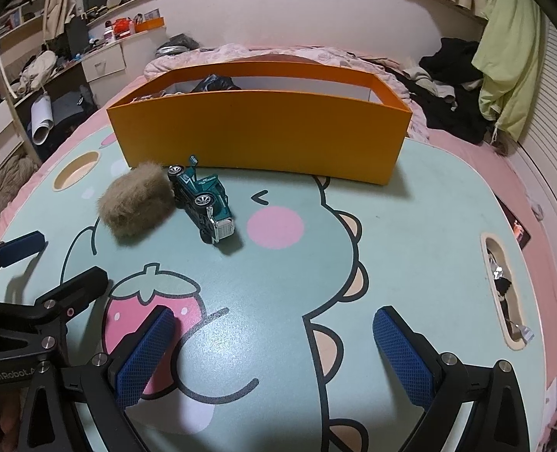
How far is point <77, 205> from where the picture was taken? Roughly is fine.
Approx. 7 in
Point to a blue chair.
Can't see any blue chair
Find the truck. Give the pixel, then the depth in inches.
<205, 202>, 5 in
